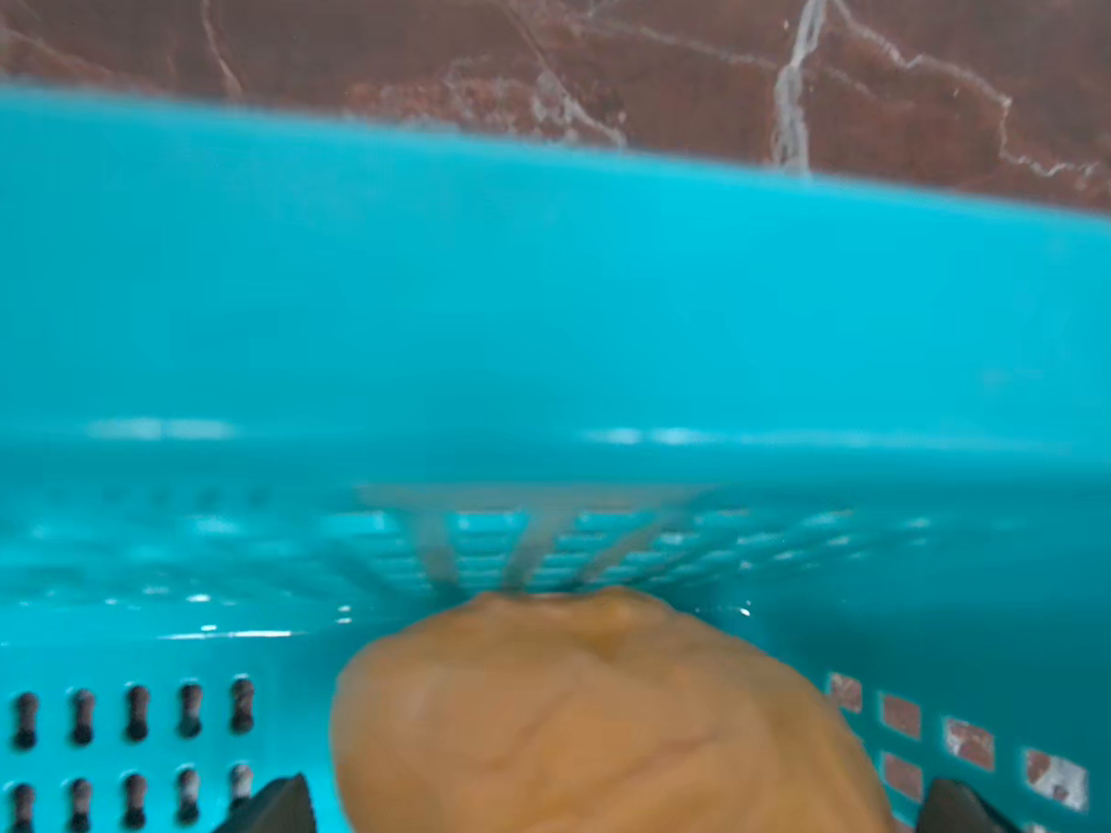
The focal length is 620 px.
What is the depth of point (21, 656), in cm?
11.2
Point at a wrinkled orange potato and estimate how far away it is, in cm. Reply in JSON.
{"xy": [616, 806], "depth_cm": 7.7}
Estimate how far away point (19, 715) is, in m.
0.113
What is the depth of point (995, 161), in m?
0.166
